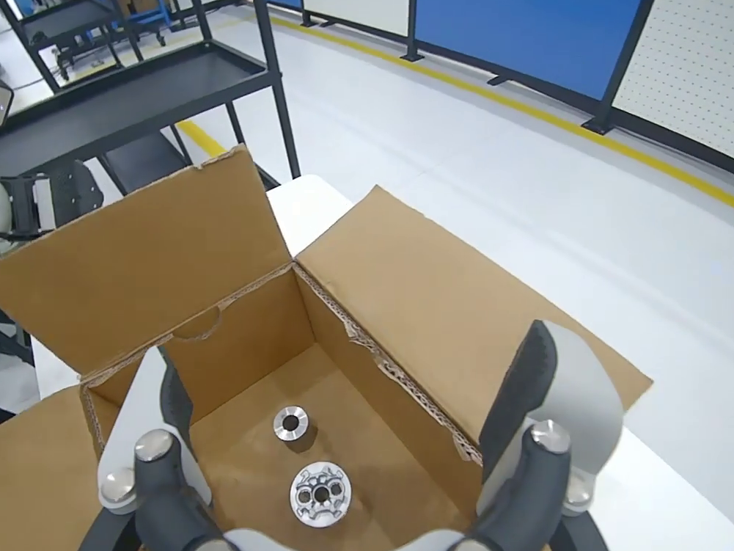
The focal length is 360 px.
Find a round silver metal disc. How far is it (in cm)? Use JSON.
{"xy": [320, 494], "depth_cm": 33.7}
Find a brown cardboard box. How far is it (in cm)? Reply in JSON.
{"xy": [189, 265], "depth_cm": 31.5}
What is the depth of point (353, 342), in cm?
34.1
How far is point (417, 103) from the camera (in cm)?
213.5
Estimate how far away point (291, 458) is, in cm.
40.8
